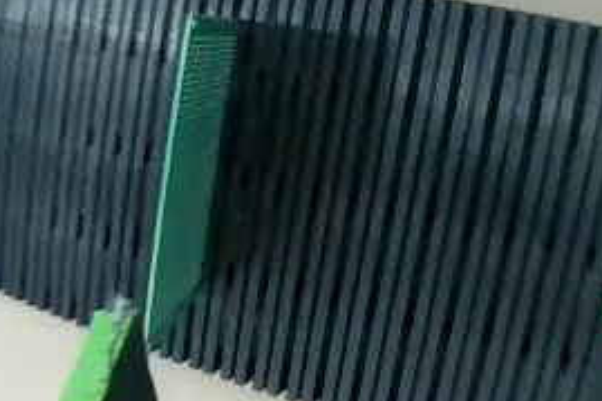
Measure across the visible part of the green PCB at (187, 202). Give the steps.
Actual size ≈ 12.1 cm
Edge pixels: (169, 326), (214, 18)
Size in pixels = sqrt((214 - 169)^2 + (326 - 18)^2) = 311 px
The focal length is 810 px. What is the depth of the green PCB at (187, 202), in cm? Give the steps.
Distance from the camera = focal length * actual size / size in pixels = 810 * 12.1 / 311 = 31.5 cm
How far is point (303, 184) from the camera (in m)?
0.328
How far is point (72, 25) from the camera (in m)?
0.356
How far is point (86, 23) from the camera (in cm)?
35.4
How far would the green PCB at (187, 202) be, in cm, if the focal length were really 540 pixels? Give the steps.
Distance from the camera = focal length * actual size / size in pixels = 540 * 12.1 / 311 = 21.0 cm
